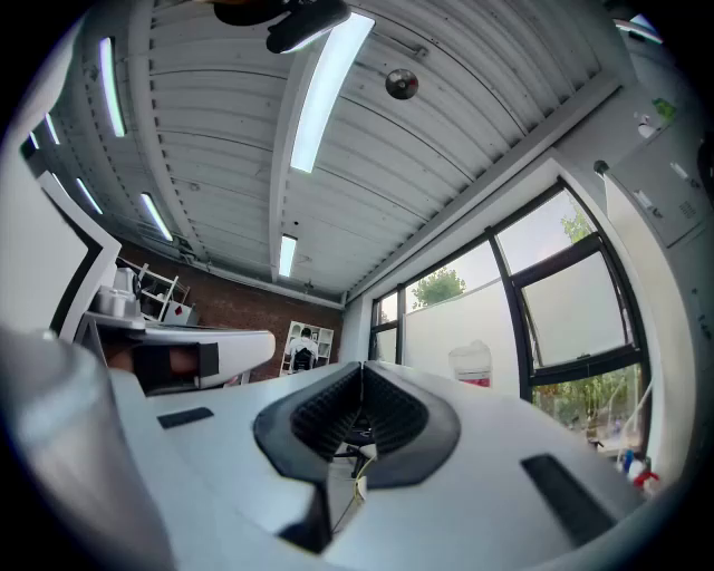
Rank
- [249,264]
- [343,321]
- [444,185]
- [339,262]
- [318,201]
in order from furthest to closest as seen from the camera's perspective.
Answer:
1. [343,321]
2. [249,264]
3. [339,262]
4. [318,201]
5. [444,185]

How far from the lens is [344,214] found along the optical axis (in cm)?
192.6

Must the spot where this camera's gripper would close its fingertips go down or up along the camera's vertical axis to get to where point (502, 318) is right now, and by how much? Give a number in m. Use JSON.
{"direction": "down", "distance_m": 0.262}

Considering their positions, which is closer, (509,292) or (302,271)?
(509,292)

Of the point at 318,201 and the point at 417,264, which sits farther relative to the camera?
the point at 417,264

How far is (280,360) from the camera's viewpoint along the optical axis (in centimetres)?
314.3

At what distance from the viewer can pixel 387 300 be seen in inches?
125.90

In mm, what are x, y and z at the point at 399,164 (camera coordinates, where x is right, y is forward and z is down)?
(339, 1319, -1069)

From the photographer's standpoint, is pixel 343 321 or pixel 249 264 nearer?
pixel 249 264

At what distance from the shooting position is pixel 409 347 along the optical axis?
7.284 ft

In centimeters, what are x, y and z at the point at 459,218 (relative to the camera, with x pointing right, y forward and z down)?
(100.2, 154.2, -67.1)

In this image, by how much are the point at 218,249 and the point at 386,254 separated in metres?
3.404

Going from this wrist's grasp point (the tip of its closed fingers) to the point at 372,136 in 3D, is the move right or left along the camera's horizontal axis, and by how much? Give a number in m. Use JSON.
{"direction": "right", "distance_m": 0.087}

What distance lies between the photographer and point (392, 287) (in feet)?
9.556

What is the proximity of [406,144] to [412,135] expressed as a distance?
8.9 centimetres

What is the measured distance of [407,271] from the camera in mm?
2406

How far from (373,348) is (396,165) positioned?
2851mm

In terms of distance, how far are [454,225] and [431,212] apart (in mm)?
313

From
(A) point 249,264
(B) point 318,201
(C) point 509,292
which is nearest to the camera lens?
(C) point 509,292

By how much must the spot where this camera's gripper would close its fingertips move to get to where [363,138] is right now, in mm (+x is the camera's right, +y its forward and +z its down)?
(13, 1039, -1248)

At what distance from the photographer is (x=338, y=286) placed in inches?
146.84

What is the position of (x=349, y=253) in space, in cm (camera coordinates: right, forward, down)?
(-19.7, 261.1, -45.6)

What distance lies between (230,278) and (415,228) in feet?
12.156

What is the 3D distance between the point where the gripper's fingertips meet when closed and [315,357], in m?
2.759

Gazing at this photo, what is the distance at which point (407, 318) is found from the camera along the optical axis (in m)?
2.451

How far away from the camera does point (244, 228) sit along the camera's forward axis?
88.72 inches

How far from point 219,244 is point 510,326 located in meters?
4.509
